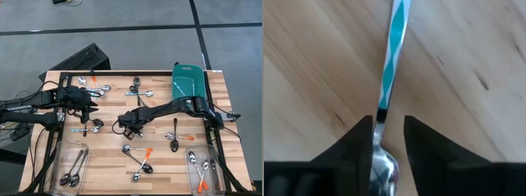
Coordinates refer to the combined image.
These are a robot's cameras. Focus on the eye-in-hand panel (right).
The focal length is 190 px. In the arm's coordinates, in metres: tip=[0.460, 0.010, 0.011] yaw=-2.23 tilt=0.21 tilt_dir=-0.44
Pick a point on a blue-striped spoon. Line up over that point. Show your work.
Blue-striped spoon: at (392, 55)
Going straight down, the gripper lands at: (388, 119)
Offset right in the image ≈ 0.001 m
Offset up in the image ≈ 0.039 m
Image right, in the arm's axes = (cos(yaw), sin(yaw)) = (cos(-2.23), sin(-2.23)) = (-0.612, -0.790)
Image up, in the arm's axes = (-sin(yaw), cos(yaw)) = (0.790, -0.612)
Move = offset right × image right + offset up × image up = 0.001 × (-0.612, -0.790) + 0.039 × (0.790, -0.612) = (0.030, -0.025) m
Goal = tip + move = (0.460, 0.010) + (0.030, -0.025) = (0.490, -0.015) m
Distance to move = √(0.030² + (-0.025)²) = 0.039 m
Lined up before moving (within 0.02 m)? 0.039 ≥ 0.02, so no
